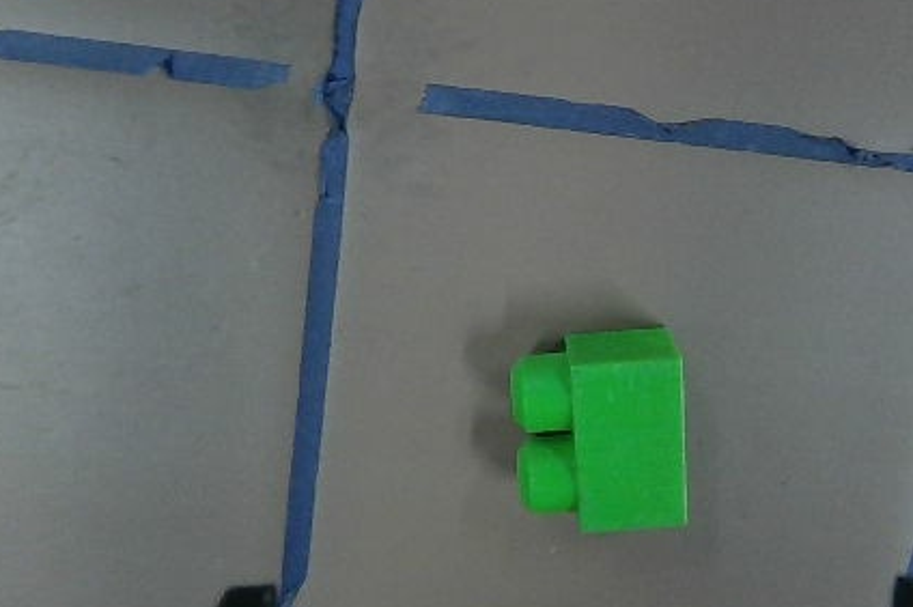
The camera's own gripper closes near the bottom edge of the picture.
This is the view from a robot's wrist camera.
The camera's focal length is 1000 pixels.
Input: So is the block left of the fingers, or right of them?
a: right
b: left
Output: a
